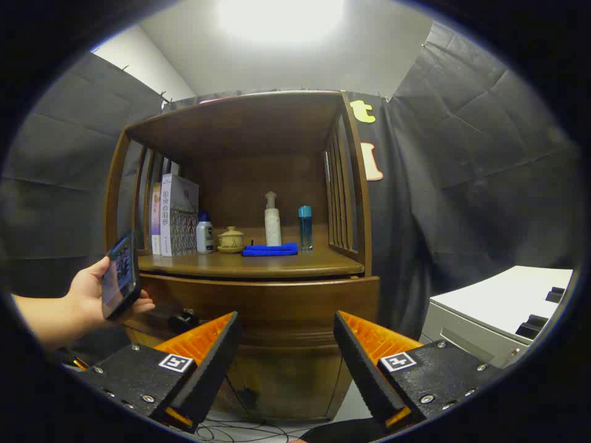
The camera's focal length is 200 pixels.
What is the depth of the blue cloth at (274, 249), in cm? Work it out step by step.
Real size ≈ 14.6 cm
Edges: (242, 251), (297, 248)
Size in the image = √((297 − 242)² + (251 − 248)²) = 55 px
Depth = focal length × real size / size in the image = 200 × 14.6 / 55 = 53.1 cm
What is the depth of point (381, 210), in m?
1.085
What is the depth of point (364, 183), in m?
0.300
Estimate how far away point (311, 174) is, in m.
0.697
